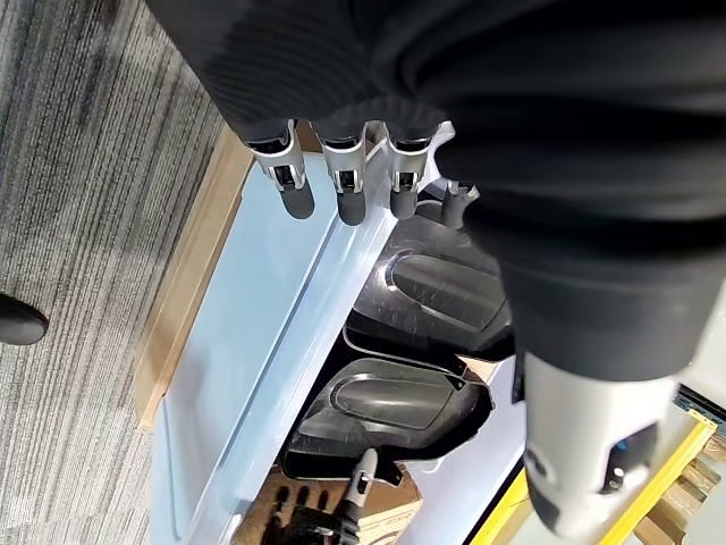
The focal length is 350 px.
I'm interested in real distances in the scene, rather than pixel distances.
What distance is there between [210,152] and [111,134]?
0.122 meters

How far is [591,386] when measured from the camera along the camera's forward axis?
0.204 feet

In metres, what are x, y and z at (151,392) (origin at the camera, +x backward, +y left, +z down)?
(-0.479, 0.295, 0.133)

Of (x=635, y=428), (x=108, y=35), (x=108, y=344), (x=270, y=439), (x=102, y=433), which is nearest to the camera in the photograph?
(x=635, y=428)

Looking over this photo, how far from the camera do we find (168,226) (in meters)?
0.560

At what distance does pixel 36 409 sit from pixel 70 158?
1.401 ft

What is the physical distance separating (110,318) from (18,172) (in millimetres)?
239

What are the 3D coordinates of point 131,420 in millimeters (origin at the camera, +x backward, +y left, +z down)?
(-689, 463, 246)

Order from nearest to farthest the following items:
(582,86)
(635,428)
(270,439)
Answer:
(582,86)
(635,428)
(270,439)

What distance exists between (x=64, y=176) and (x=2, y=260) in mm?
145

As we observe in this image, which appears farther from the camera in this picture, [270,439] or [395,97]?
[270,439]

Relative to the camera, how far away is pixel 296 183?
0.472 ft

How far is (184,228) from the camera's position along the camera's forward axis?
56.6cm

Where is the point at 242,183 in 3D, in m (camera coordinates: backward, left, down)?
(-0.416, 0.150, -0.128)

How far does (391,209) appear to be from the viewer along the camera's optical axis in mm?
162

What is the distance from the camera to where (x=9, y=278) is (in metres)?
0.494

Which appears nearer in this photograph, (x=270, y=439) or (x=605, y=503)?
(x=605, y=503)

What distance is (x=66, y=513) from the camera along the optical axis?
2.348 feet

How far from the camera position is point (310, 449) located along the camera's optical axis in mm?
342

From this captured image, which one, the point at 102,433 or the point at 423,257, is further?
the point at 102,433

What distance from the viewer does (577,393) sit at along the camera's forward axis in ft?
0.212

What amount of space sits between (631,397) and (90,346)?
73.7 cm

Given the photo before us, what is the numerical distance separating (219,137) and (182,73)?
89 mm
